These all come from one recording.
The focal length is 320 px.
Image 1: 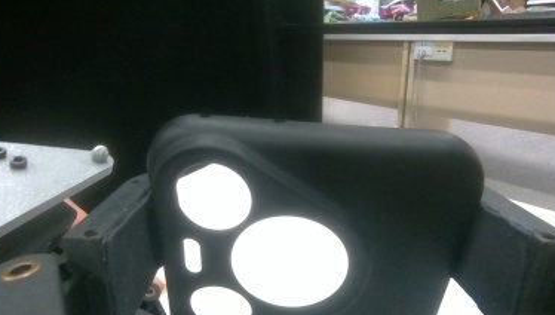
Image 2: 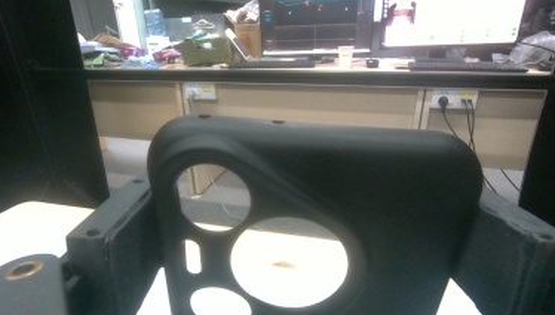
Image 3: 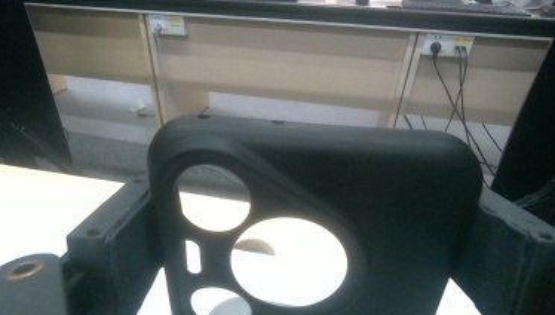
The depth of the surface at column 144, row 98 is 224.0 cm.
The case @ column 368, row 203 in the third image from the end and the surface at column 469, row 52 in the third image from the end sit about 162.2 cm from each other.
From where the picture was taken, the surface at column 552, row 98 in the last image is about 96.7 cm away.
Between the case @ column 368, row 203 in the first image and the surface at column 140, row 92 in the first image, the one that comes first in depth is the case @ column 368, row 203 in the first image.
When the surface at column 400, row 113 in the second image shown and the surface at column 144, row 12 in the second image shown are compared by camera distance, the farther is the surface at column 144, row 12 in the second image shown.
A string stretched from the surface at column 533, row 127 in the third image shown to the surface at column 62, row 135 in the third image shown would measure 170.7 cm.
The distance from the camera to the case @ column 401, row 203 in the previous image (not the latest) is 7.8 cm.
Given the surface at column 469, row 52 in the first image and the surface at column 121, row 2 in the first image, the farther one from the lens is the surface at column 469, row 52 in the first image.
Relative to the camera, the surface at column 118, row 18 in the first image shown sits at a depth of 108.5 cm.
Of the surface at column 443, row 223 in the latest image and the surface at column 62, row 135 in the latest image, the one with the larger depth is the surface at column 62, row 135 in the latest image.
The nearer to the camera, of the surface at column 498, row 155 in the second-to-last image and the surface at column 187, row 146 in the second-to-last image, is the surface at column 187, row 146 in the second-to-last image.
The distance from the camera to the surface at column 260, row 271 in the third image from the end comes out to 8.1 cm.
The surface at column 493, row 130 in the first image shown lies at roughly 163.0 cm from the camera.
